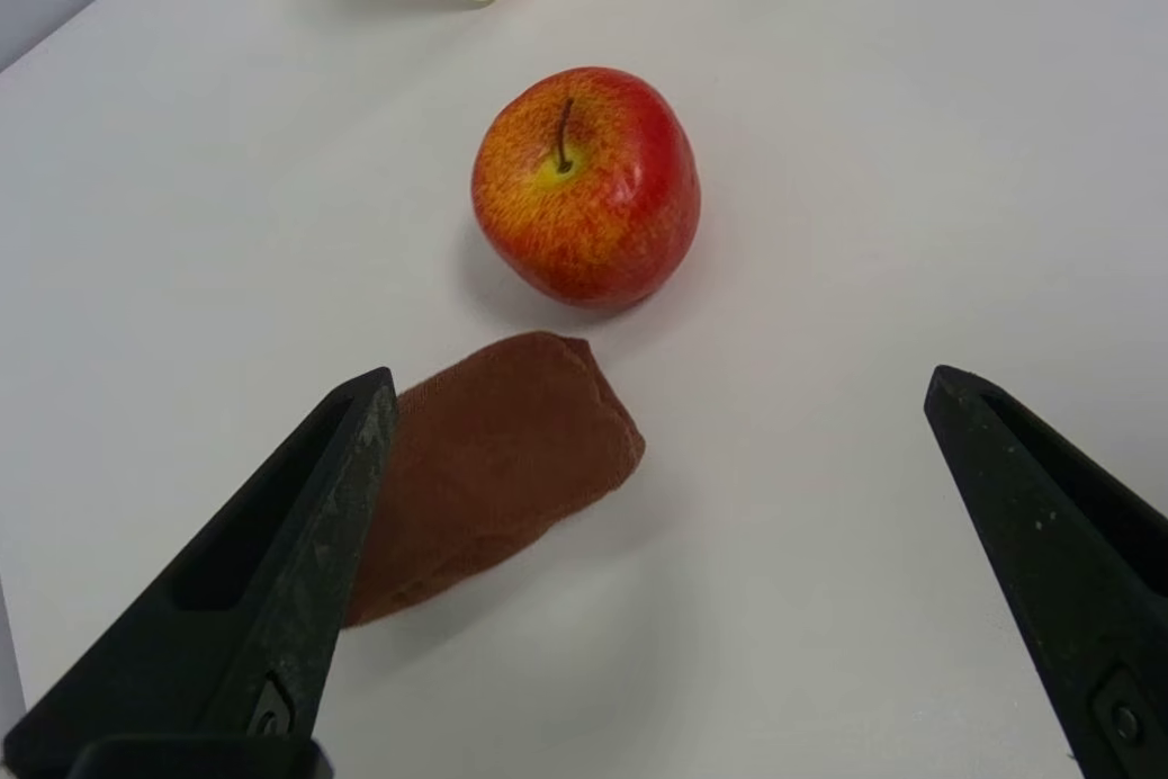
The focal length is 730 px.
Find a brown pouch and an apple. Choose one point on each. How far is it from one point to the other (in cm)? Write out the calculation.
Brown pouch: at (519, 442), depth ≈ 21.7 cm
Apple: at (584, 172), depth ≈ 23.1 cm
Difference in the image plane ≈ 8.8 cm
Depth difference = 23.1 − 21.7 = 1.4 cm
Total distance = √(difference in the image plane² + depth difference²) = √(8.8² + 1.4²) = 8.9 cm
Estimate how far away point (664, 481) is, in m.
0.27
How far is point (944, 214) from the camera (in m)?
0.26
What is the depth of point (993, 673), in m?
0.22
